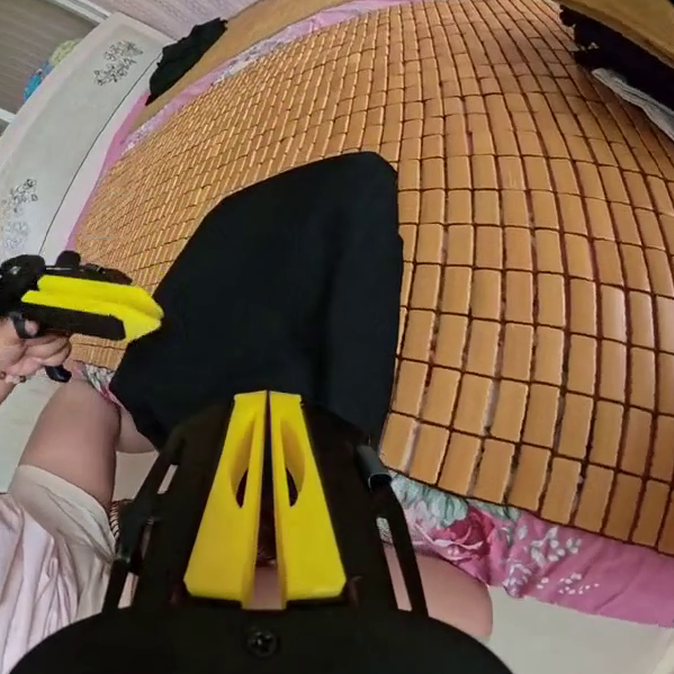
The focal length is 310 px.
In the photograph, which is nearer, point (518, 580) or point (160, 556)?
point (160, 556)

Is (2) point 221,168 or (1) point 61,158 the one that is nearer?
(2) point 221,168

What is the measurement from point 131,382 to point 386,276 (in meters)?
0.296

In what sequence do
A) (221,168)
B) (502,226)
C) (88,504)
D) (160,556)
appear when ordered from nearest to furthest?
(160,556)
(502,226)
(88,504)
(221,168)

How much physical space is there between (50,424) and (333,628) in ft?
2.271

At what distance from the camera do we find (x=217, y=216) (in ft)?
1.209

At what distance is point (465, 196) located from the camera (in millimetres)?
271

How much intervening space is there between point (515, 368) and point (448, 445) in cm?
7.3

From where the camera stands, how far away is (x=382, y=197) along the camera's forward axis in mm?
283

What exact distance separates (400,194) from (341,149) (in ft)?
0.418

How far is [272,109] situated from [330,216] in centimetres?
39.5

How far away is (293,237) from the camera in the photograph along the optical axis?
0.288 m

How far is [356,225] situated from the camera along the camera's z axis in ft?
0.879

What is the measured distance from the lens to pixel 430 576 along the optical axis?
0.619ft

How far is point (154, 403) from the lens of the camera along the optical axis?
0.943ft

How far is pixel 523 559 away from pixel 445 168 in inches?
13.19

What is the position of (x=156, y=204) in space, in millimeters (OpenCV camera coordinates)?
(-386, -319, 614)

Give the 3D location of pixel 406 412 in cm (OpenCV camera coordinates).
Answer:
(5.4, 5.5, 23.7)

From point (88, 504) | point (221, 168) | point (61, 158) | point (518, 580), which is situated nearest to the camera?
point (518, 580)

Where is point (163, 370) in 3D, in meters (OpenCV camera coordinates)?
(-0.180, 0.032, 0.295)

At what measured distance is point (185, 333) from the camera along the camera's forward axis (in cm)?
30.5

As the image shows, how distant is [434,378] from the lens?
23.5 centimetres

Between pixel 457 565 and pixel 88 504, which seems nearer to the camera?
pixel 457 565
